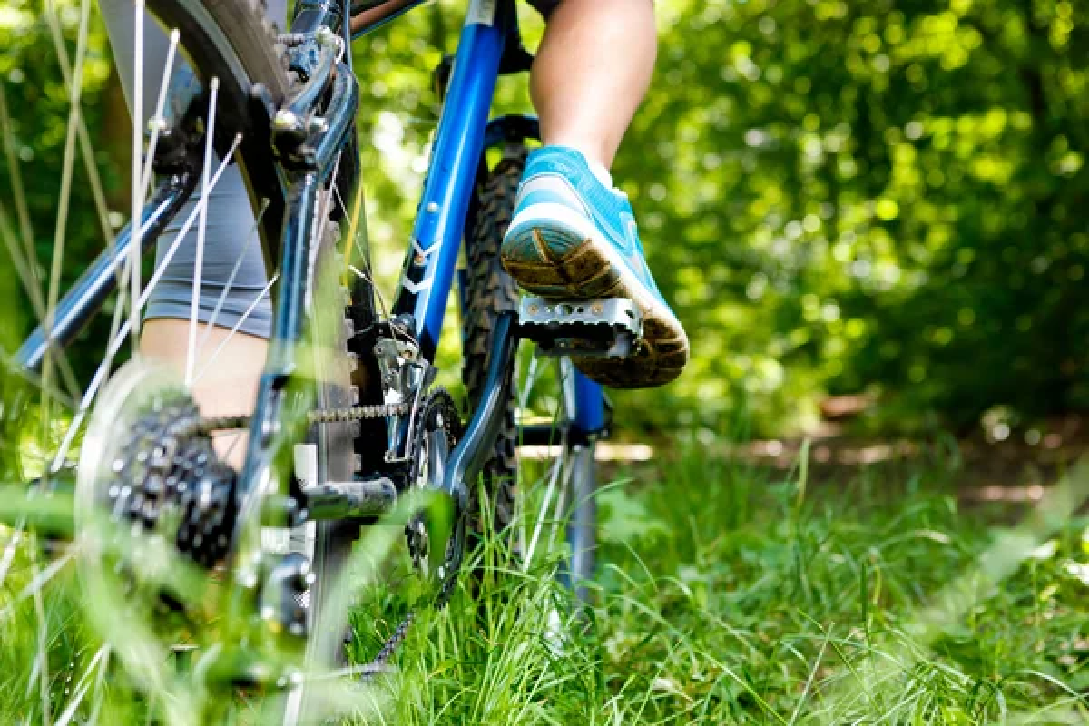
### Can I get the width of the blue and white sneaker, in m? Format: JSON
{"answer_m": 0.09}

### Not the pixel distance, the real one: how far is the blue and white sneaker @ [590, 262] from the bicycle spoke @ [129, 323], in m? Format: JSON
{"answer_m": 0.44}

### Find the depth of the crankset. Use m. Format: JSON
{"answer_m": 1.37}

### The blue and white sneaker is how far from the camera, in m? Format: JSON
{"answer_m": 1.42}

